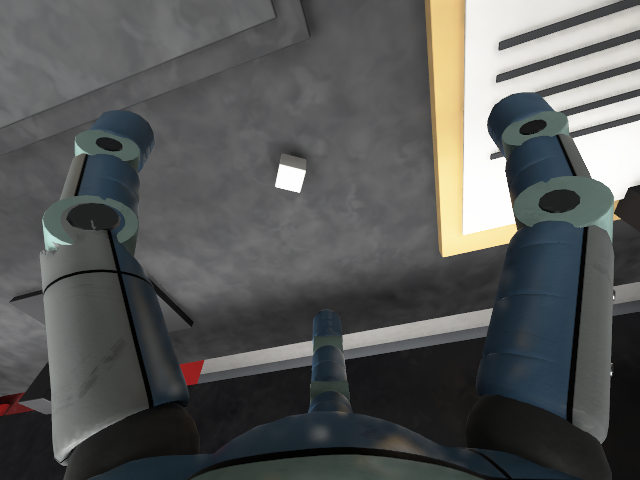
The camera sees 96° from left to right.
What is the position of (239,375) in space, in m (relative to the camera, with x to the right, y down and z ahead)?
(-0.656, 1.104, 2.346)

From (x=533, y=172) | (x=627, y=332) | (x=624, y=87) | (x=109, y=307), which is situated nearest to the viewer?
(x=109, y=307)

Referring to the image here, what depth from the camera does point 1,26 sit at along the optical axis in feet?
0.893

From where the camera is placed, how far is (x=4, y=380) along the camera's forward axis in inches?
30.82

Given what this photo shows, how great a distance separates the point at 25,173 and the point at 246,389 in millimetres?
536

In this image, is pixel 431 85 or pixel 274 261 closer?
pixel 431 85

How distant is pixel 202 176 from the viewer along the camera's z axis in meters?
0.401

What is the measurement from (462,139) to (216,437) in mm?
676

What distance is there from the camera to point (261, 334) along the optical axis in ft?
2.147

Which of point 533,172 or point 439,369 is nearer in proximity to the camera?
point 533,172

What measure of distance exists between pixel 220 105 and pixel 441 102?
0.255 meters

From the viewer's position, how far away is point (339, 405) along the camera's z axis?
0.118 meters

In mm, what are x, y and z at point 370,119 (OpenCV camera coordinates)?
(62, -148, 354)

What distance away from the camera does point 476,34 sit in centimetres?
28.0

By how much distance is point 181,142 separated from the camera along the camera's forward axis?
37.0 centimetres

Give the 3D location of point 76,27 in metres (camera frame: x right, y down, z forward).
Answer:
(-0.231, -0.202, 0.273)

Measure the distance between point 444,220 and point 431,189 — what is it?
51 mm

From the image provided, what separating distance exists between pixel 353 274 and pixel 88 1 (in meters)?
0.475

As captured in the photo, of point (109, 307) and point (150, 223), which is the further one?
point (150, 223)

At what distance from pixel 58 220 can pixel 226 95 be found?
32.2cm

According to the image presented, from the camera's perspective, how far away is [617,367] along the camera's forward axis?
0.464m

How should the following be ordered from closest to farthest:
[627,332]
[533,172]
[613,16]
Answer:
[533,172], [613,16], [627,332]

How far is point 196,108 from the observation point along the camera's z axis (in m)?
0.344
